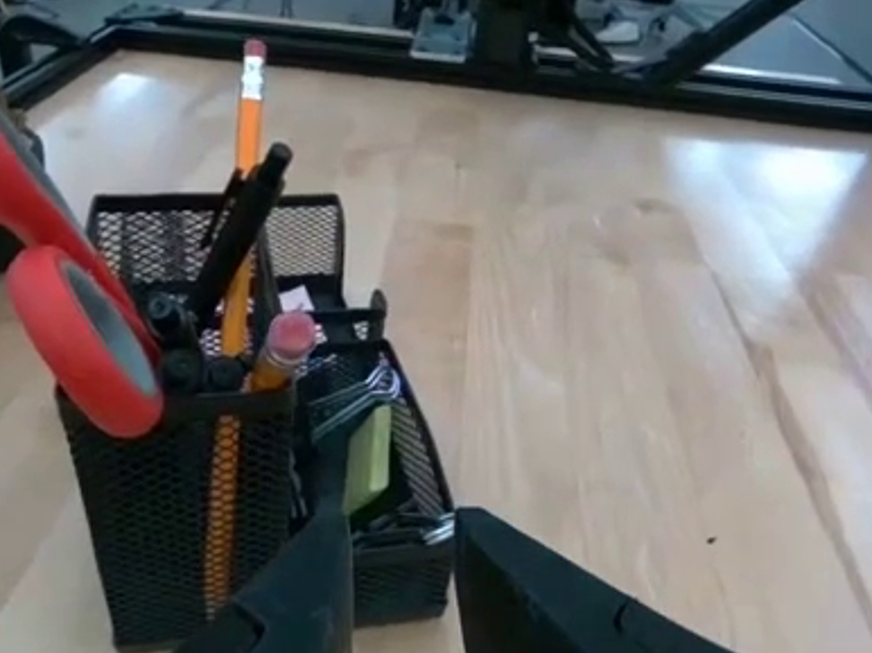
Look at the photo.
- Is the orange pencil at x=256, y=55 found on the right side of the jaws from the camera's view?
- no
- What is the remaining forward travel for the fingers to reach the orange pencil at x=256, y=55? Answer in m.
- roughly 0.17 metres
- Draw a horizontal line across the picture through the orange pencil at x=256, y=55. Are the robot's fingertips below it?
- yes
